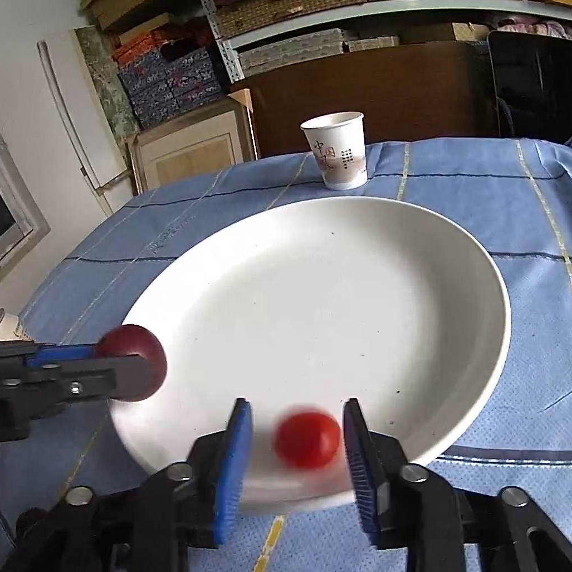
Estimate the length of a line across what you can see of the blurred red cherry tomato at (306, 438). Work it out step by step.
True size ~ 2.8 cm
Endpoints: (305, 409), (308, 471)
Size in pixels = sqrt((308 - 305)**2 + (471 - 409)**2) = 62 px
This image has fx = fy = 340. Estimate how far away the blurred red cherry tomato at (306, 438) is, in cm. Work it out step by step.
Distance from the camera = focal length * true size / size in pixels = 340 * 2.8 / 62 = 15.4 cm
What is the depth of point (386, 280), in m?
0.238
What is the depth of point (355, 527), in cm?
13.5
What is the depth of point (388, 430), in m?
0.157
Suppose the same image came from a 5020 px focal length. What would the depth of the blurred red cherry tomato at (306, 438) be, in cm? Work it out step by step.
Distance from the camera = focal length * true size / size in pixels = 5020 * 2.8 / 62 = 226.7 cm
